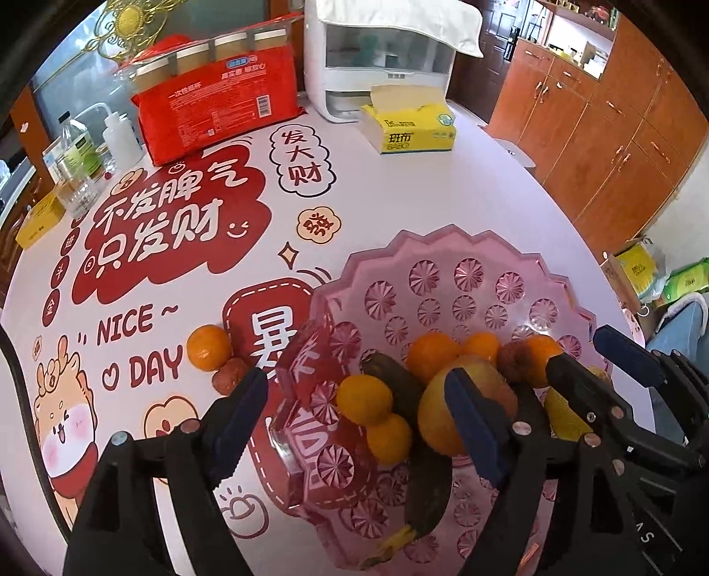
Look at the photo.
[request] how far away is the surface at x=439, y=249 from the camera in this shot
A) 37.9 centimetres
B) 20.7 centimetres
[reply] B
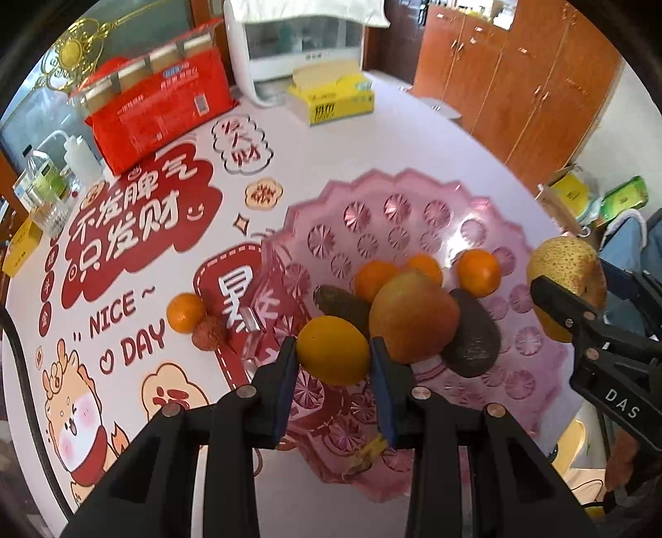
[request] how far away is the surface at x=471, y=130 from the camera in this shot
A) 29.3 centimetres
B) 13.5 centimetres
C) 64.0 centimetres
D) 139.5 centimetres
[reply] D
